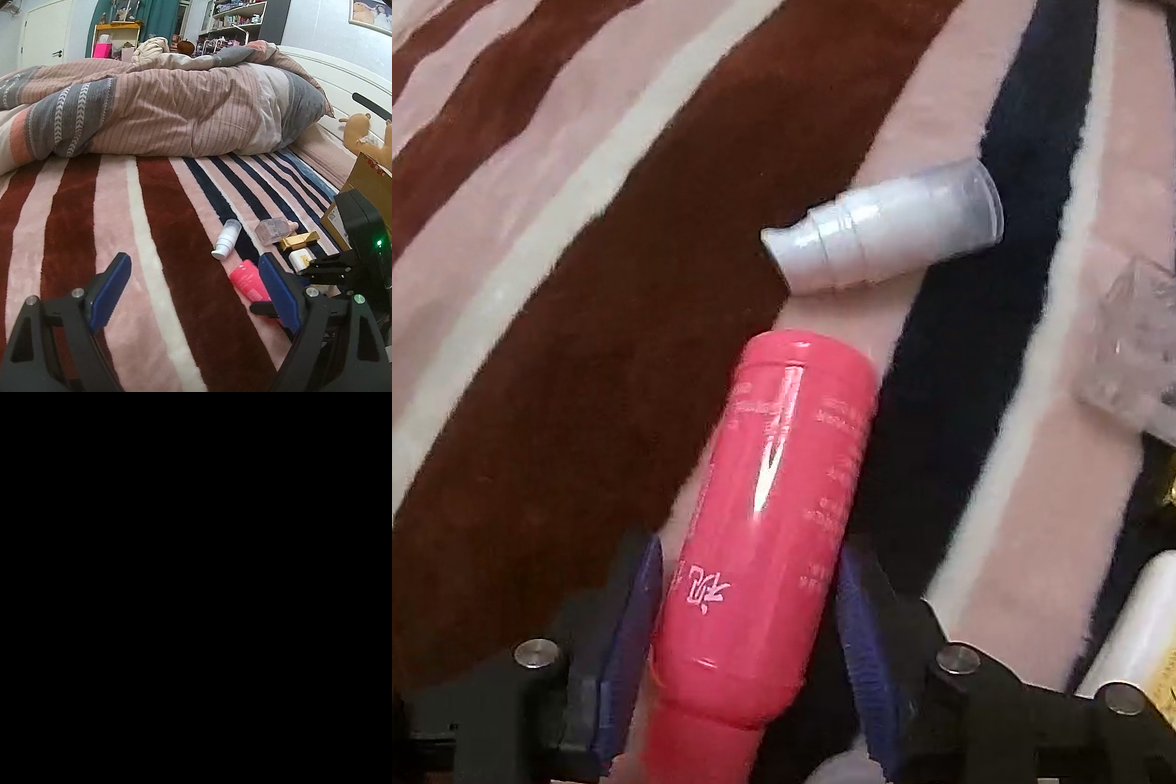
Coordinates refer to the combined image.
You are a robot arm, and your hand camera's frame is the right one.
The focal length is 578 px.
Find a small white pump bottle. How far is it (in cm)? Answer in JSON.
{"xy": [879, 227], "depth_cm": 13.5}
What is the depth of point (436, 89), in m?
0.253
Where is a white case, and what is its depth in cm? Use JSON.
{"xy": [1167, 644], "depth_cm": 8.8}
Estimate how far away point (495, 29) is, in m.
0.266
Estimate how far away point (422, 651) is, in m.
0.132
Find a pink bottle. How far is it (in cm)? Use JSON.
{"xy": [768, 541], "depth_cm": 10.6}
